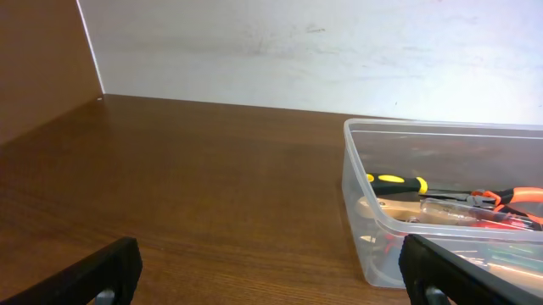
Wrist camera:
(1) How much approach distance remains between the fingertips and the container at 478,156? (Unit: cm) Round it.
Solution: 27
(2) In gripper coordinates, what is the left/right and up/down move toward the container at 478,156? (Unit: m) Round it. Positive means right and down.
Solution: [0.29, 0.10]
